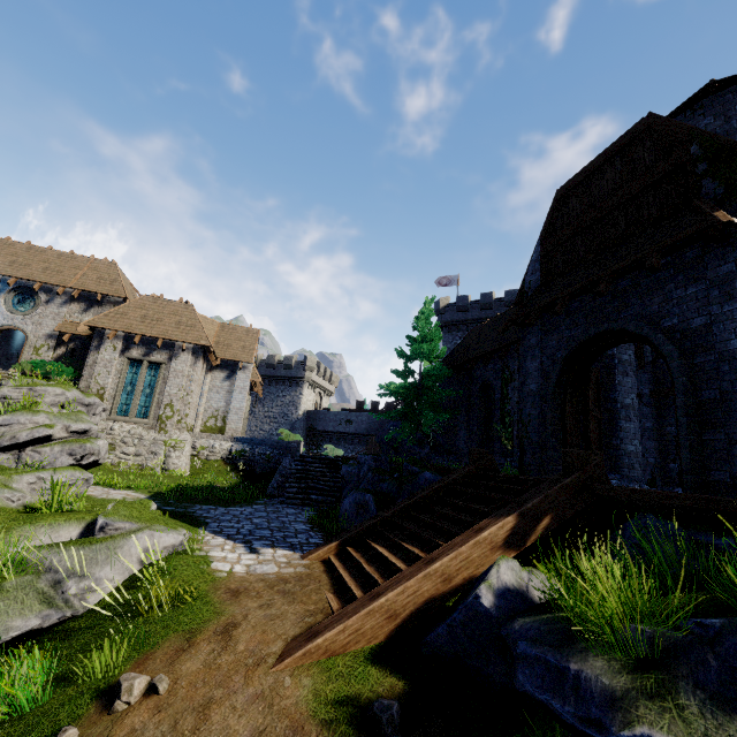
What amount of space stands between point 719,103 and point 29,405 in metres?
26.9

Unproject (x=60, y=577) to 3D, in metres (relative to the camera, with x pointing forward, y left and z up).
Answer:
(5.86, 4.89, -3.32)

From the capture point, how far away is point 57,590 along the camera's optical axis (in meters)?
5.72

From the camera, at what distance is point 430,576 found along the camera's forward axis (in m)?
5.06

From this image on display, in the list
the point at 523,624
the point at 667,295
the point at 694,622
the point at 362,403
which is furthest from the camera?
the point at 362,403

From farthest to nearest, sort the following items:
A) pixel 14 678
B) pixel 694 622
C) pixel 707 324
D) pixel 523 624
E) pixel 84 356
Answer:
pixel 84 356 > pixel 707 324 > pixel 14 678 > pixel 523 624 > pixel 694 622

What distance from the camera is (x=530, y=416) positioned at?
11.3 metres

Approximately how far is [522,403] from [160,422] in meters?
19.9

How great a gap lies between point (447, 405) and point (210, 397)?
53.2ft

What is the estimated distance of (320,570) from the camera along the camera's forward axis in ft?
22.7

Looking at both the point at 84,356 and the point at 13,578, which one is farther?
the point at 84,356

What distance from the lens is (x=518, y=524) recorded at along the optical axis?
561cm

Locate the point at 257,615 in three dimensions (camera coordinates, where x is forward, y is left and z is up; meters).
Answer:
(5.24, 1.58, -3.51)

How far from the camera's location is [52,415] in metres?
15.1

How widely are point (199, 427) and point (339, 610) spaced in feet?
75.3

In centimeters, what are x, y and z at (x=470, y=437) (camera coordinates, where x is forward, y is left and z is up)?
(1972, -545, -367)

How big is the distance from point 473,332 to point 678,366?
1643cm

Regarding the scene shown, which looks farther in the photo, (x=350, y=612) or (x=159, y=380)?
(x=159, y=380)

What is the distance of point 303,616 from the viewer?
17.2 feet

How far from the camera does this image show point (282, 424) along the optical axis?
46875mm

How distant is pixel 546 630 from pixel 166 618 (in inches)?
196

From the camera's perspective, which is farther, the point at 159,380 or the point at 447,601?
the point at 159,380

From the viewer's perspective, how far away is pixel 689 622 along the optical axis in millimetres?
2988
